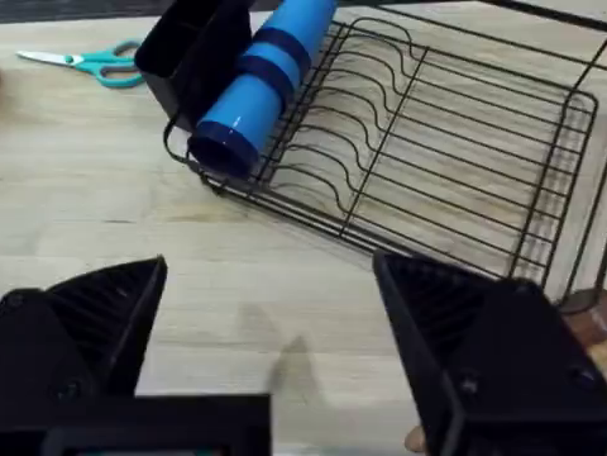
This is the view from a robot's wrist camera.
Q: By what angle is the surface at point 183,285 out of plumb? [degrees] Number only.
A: 90
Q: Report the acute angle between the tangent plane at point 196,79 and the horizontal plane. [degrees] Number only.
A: 85
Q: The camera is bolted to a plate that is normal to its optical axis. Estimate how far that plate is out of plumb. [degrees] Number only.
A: 68
